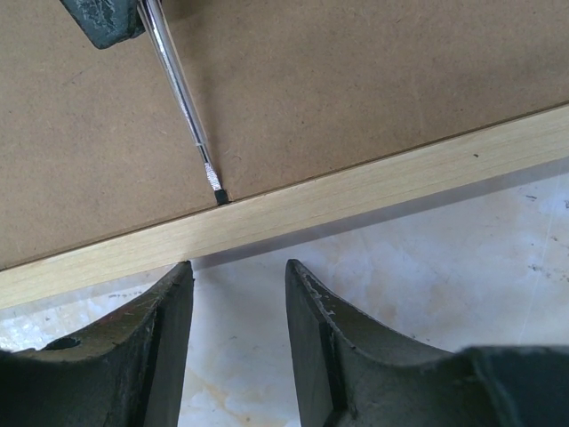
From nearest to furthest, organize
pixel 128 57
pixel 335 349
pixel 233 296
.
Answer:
1. pixel 335 349
2. pixel 128 57
3. pixel 233 296

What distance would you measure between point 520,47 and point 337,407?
12.6cm

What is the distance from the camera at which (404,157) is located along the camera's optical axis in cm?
13.2

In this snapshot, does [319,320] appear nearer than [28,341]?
Yes

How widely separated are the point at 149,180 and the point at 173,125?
0.074ft

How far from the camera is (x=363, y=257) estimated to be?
150 mm

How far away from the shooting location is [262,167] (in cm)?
14.0

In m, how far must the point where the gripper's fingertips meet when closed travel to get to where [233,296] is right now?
0.015

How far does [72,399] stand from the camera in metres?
0.047

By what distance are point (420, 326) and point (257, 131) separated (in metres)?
0.097

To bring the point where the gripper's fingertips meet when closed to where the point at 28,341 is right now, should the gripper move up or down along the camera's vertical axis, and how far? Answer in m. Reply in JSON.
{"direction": "down", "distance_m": 0.038}

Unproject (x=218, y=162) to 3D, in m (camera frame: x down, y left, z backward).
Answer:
(-0.019, 0.025, -0.141)

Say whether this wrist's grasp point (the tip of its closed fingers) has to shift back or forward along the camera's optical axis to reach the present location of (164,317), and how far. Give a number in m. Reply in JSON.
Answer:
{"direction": "back", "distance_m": 0.059}

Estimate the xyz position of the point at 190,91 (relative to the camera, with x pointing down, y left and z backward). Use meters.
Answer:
(-0.044, 0.034, -0.136)

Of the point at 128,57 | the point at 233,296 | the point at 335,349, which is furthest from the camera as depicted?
the point at 233,296

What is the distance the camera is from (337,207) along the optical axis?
13.6 cm

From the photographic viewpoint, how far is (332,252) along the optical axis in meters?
0.150

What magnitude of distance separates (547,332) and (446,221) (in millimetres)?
57

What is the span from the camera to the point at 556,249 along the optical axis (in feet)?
0.476

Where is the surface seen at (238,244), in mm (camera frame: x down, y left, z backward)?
(11, 17, -140)

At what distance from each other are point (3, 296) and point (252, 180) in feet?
0.385

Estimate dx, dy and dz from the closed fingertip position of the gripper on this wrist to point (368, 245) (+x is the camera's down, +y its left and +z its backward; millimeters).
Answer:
(-9, -49, -1)

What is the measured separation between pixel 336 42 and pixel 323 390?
0.355 ft

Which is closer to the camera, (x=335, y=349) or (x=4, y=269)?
(x=335, y=349)

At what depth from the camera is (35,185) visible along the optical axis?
14.7 centimetres

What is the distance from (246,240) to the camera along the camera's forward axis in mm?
139

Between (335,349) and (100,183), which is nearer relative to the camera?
(335,349)
